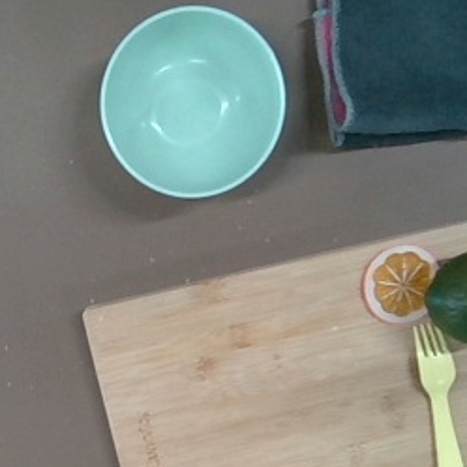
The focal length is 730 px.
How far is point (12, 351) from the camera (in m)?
0.561
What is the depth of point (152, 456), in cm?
56.1
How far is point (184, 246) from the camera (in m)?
0.543
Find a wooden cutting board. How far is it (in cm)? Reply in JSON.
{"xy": [271, 428], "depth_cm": 55.5}
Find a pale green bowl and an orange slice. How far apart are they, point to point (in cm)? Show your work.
Pale green bowl: at (192, 98), depth ≈ 50.9 cm
Orange slice: at (396, 282), depth ≈ 52.7 cm
Offset in the image plane ≈ 19.7 cm
Depth offset = 52.7 - 50.9 = 1.8 cm
Straight-line distance = sqrt(offset in the image plane^2 + depth offset^2) = sqrt(19.7^2 + 1.8^2) = 19.8 cm
